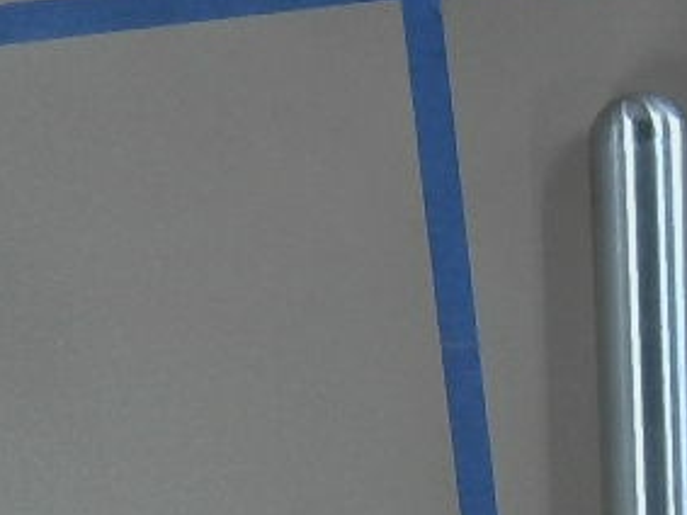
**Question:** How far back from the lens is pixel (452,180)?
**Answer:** 0.291 m.

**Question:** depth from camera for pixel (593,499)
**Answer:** 0.292 m.

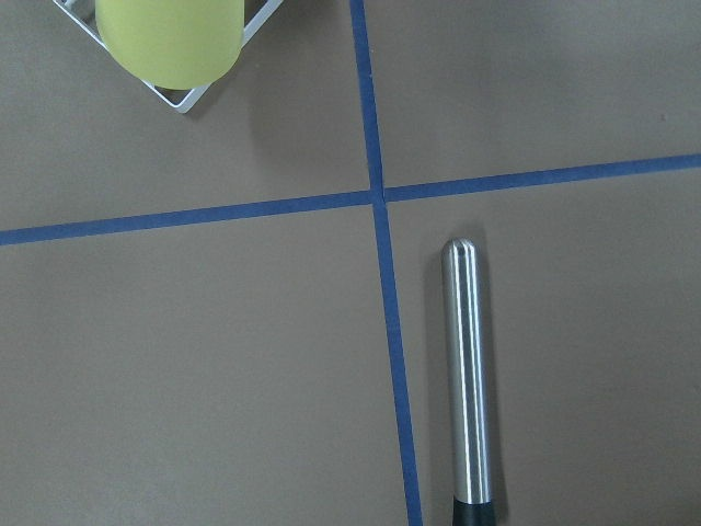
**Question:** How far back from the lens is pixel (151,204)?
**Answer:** 0.356 m.

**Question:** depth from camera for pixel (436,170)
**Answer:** 0.357 m.

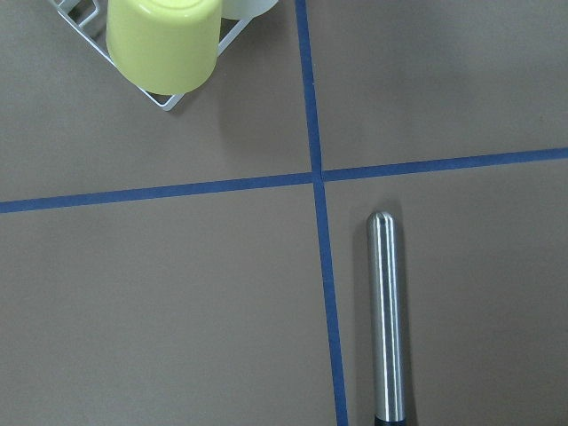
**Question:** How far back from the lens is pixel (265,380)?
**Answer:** 0.366 m.

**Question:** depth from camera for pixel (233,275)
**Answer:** 0.368 m.

